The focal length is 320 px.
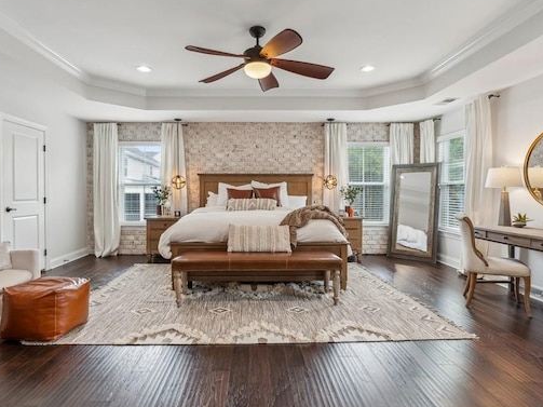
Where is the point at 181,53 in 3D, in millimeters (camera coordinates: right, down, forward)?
(-1081, -1804, 3747)

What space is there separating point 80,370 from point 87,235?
182 inches

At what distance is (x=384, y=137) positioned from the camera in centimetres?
642

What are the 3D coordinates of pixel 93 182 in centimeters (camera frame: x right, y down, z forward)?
(-346, -40, 603)

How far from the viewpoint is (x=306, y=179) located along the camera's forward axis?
6.19m

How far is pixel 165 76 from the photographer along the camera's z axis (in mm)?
4517

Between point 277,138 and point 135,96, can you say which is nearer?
point 135,96

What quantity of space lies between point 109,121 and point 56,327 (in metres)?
4.50

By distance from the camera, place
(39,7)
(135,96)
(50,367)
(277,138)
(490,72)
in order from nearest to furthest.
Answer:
(50,367) → (39,7) → (490,72) → (135,96) → (277,138)

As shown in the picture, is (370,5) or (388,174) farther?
(388,174)

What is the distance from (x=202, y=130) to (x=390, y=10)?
13.4 ft

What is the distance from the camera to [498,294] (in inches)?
156

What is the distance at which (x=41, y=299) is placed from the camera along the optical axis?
2517 millimetres

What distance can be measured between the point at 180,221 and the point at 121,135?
3.07 metres

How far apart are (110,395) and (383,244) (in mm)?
5527

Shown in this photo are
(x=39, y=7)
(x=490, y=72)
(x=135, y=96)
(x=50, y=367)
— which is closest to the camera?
(x=50, y=367)

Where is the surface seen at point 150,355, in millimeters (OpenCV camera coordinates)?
(-908, 1136, 2374)

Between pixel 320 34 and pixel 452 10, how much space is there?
3.98ft

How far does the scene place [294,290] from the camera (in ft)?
12.8

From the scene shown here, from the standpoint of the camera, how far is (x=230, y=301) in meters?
3.50

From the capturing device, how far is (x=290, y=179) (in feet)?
20.2

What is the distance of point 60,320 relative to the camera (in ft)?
8.47

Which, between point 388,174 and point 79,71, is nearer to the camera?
point 79,71
